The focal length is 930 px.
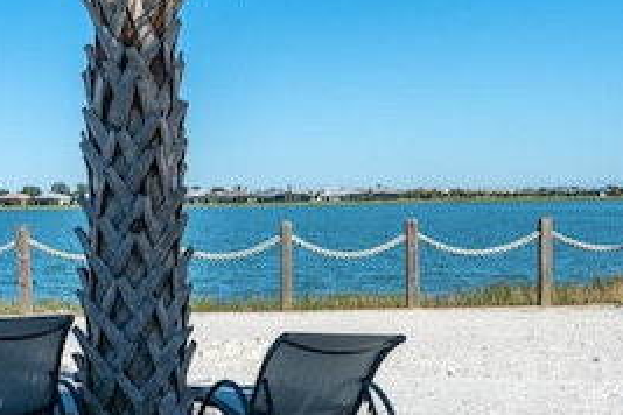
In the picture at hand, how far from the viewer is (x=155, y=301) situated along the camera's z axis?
4574 millimetres

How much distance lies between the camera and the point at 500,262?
32024 millimetres

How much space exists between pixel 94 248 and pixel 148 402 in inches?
32.4

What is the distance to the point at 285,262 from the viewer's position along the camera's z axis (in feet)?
43.2

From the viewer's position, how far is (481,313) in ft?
41.2

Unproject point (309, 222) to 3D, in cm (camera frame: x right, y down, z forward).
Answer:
(-26, 117, 7096)

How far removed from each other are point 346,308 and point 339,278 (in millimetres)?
10732

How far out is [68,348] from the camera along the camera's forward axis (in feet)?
30.8

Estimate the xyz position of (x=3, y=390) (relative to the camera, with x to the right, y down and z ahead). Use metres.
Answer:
(-1.65, 0.98, 4.88)

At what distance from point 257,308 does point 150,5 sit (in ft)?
30.7

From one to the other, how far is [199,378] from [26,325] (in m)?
3.12

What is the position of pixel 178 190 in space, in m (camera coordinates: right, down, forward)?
(-0.68, -0.09, 4.72)

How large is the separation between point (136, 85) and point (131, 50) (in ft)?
0.57

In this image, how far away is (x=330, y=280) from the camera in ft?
77.6

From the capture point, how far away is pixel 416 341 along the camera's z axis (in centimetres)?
989

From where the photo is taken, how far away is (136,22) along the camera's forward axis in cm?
458
